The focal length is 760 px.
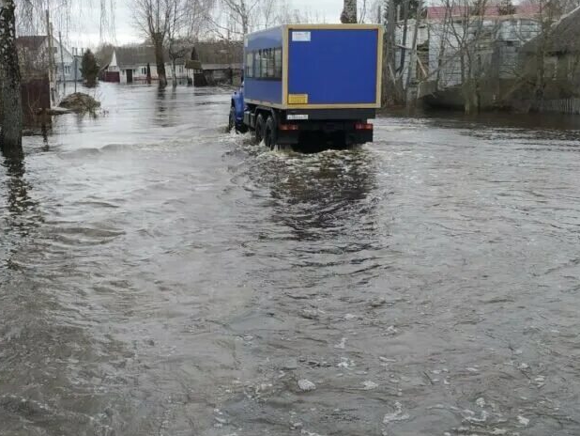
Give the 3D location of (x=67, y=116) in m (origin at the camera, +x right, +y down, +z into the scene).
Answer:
(-10.64, -4.82, 35.14)

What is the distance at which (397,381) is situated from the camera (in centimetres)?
522

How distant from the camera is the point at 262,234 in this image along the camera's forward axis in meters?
9.73

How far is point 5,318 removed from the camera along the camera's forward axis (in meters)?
6.34

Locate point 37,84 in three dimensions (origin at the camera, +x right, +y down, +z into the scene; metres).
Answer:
(-11.53, -6.10, 33.37)

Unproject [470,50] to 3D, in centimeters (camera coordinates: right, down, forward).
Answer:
(871, -814, 3742)

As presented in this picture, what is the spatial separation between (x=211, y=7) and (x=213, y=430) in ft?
144

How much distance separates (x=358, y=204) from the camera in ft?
39.0

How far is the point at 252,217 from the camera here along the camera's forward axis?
10837 mm

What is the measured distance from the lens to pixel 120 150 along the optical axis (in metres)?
19.9

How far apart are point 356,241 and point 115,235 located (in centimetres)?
304

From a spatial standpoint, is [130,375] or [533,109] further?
[533,109]

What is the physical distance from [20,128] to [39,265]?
1344 cm

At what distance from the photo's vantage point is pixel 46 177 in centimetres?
1507

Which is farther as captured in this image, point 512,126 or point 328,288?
point 512,126

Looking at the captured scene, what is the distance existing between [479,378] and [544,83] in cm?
3050

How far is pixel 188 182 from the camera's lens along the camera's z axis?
46.2 feet

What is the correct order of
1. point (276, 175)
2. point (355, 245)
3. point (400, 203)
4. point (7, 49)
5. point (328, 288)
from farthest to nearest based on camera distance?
point (7, 49) > point (276, 175) > point (400, 203) > point (355, 245) > point (328, 288)

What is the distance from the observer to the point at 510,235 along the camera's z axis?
9631 mm

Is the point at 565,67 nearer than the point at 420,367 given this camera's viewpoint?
No

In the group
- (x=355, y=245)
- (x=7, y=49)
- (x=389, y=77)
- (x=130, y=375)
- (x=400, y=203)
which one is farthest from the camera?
(x=389, y=77)

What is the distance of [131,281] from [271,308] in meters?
1.62

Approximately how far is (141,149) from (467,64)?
23.7 meters
